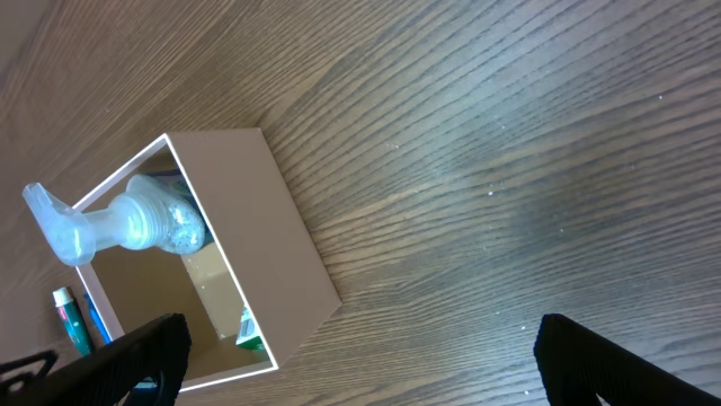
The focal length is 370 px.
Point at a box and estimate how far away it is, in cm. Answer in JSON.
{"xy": [141, 283], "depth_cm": 38.3}
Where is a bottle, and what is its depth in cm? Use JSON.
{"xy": [149, 219], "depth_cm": 25.5}
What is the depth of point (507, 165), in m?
0.27
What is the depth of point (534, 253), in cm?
26.9
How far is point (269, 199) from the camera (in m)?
0.32
